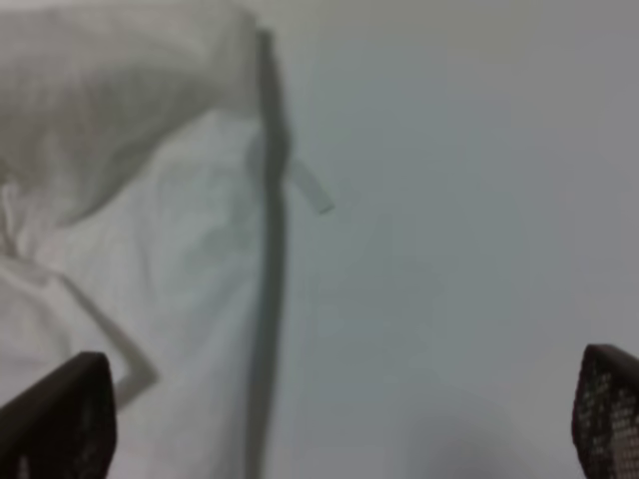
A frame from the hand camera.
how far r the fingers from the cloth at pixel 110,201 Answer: My estimate: 18.6 cm.
